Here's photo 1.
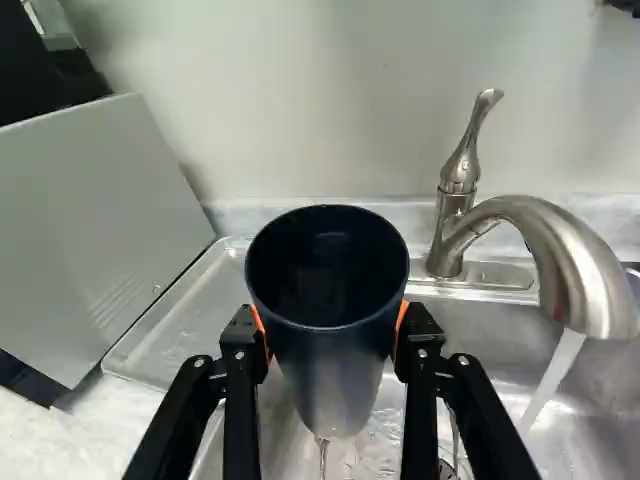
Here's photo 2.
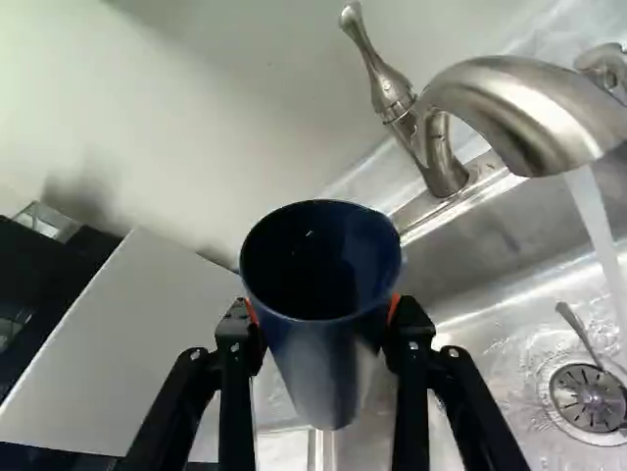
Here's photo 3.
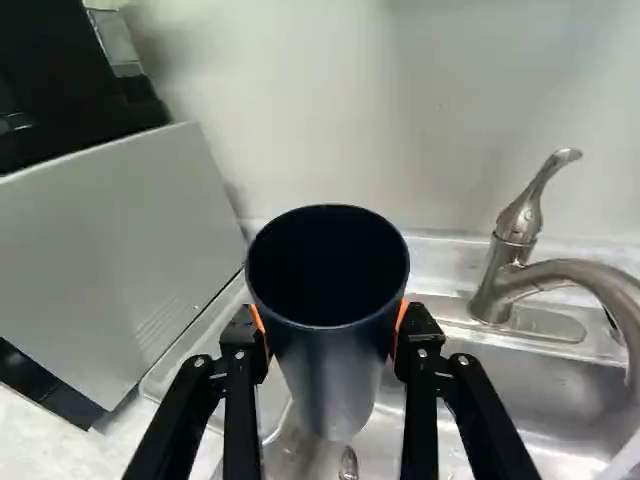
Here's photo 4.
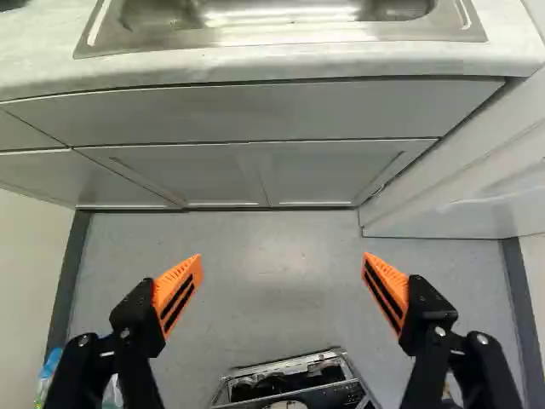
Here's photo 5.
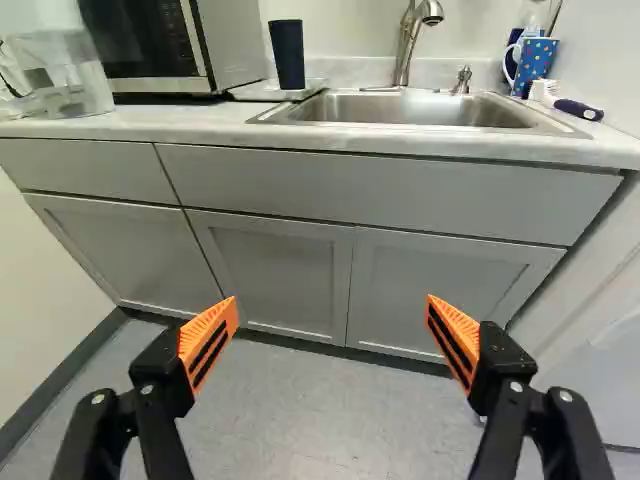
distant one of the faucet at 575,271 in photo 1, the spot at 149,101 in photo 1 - The spot at 149,101 in photo 1
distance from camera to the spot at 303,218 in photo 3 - 13.0 centimetres
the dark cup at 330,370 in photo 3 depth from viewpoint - 10.2 centimetres
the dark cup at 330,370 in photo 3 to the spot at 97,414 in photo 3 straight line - 39.1 centimetres
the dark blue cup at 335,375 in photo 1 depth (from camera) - 10.6 centimetres
